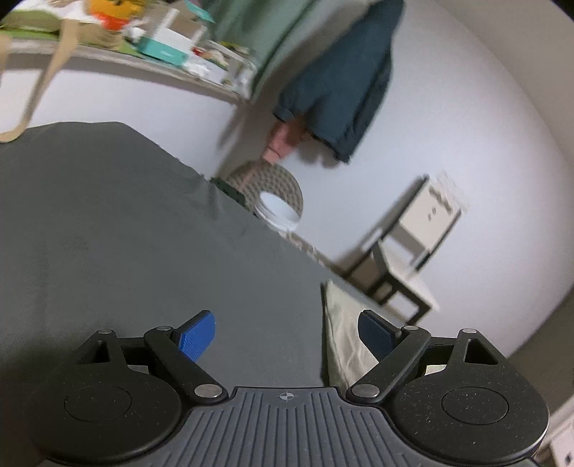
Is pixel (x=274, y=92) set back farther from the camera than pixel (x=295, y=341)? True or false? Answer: True
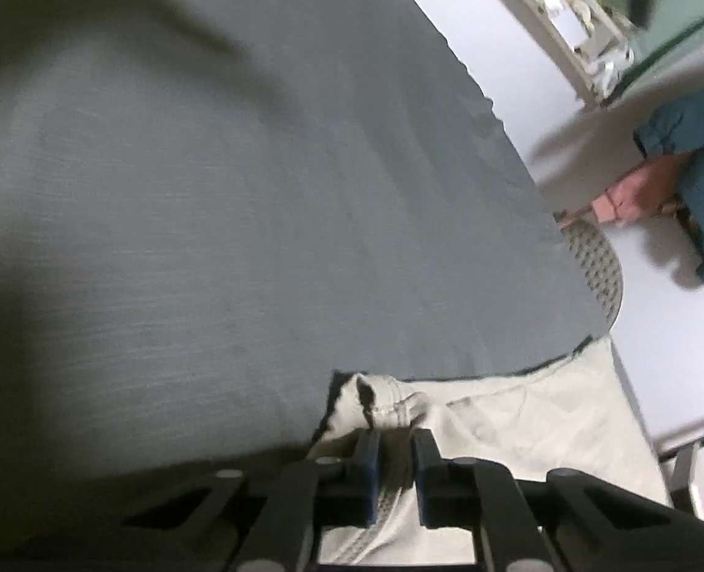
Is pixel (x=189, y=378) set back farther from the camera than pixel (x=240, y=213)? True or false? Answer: False
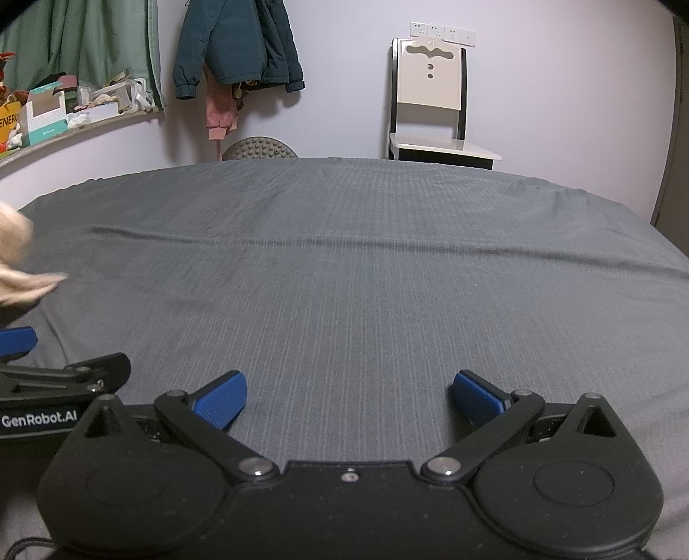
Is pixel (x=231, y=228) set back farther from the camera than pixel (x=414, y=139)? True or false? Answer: False
